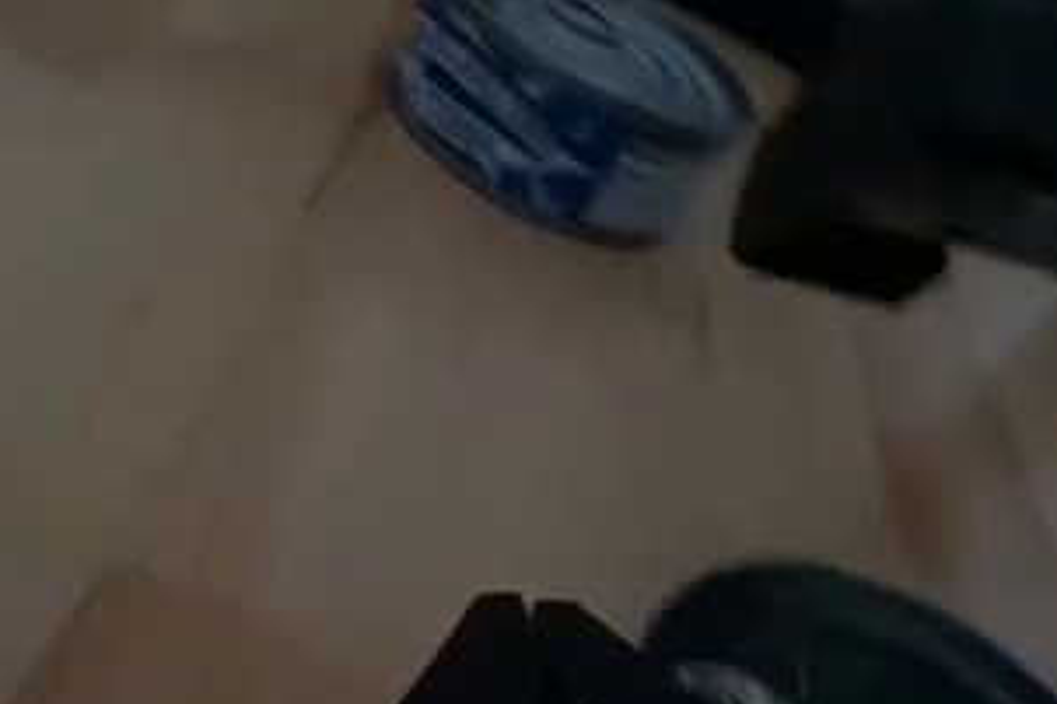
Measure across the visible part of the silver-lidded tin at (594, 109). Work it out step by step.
Actual size ≈ 7.2 cm
Opposite edges: (419, 9), (704, 173)
Apparent size = √((704 - 419)² + (173 - 9)²) = 329 px
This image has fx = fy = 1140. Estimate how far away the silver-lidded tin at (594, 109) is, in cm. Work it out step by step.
Depth = focal length · actual size / apparent size = 1140 · 7.2 / 329 = 24.9 cm
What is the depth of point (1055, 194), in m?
0.11
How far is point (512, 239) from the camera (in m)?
0.23
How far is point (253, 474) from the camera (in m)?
0.15
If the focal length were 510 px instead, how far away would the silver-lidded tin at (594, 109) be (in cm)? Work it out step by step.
Depth = focal length · actual size / apparent size = 510 · 7.2 / 329 = 11.2 cm
